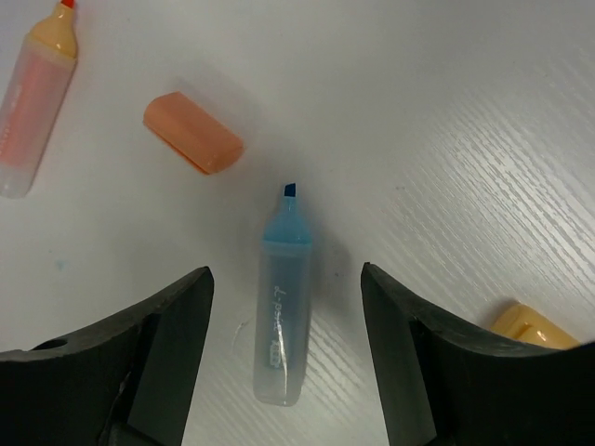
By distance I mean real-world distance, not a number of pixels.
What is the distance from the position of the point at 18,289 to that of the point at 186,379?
153 millimetres

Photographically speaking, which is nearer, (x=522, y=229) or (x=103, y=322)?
(x=103, y=322)

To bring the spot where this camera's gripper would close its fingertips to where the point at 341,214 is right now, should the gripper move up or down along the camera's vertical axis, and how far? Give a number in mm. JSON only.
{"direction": "up", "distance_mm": 24}

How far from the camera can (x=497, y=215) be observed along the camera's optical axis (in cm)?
15.3

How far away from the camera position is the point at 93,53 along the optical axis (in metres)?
0.18

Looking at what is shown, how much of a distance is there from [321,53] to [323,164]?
4.8cm

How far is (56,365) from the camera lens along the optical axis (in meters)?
0.05

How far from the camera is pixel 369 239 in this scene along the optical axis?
0.17 m

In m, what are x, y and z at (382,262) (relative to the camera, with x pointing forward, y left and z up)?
(0.165, -0.037, -0.016)

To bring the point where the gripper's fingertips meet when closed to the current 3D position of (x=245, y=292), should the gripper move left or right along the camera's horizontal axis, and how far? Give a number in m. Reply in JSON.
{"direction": "left", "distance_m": 0.021}

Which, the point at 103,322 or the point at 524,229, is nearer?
the point at 103,322

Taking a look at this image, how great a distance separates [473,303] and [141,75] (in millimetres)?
185

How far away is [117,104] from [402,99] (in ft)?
0.44

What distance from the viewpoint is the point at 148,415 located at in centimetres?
8.6

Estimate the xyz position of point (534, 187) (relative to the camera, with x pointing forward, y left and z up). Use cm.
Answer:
(14.9, -9.6, 1.6)

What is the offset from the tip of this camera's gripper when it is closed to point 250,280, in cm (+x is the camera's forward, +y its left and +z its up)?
(2.9, 1.8, -0.7)

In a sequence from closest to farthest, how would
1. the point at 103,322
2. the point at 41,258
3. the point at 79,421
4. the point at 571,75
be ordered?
the point at 79,421
the point at 103,322
the point at 571,75
the point at 41,258

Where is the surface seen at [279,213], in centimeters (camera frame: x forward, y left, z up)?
(16.5, 0.9, 0.6)

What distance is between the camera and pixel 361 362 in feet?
0.57

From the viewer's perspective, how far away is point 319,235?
168 millimetres

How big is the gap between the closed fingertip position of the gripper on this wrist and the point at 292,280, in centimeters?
1.3

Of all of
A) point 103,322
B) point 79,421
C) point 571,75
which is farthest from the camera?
point 571,75

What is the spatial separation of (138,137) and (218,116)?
43mm

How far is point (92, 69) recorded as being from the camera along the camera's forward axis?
17.8 centimetres

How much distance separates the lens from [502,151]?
0.15m
